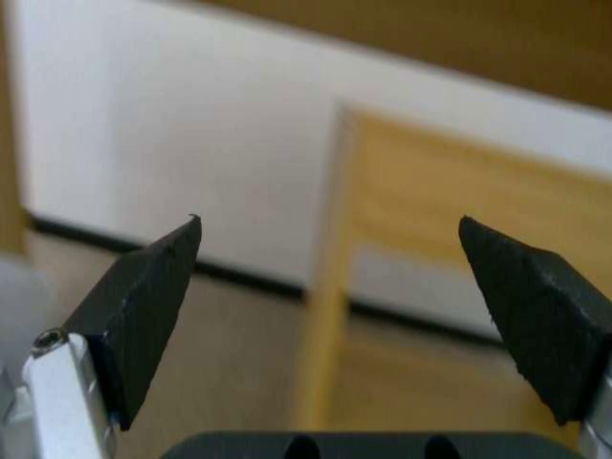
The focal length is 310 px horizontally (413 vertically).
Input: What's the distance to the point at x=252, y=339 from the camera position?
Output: Approximately 779 millimetres.
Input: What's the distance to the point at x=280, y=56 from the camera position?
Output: Approximately 764 millimetres.
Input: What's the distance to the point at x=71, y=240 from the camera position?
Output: Approximately 894 millimetres.
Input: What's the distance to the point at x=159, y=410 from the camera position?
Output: Approximately 573 millimetres.
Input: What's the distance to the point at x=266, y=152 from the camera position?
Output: Approximately 839 millimetres.
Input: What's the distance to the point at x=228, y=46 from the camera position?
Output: Approximately 757 millimetres.
